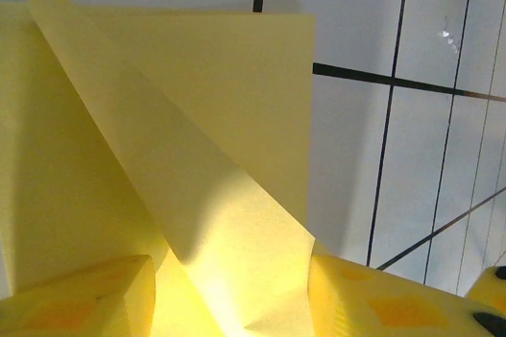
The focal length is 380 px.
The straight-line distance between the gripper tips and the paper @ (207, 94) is 0.046 m.
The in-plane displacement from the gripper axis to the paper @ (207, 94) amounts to 0.006 m to the left and 0.037 m up.
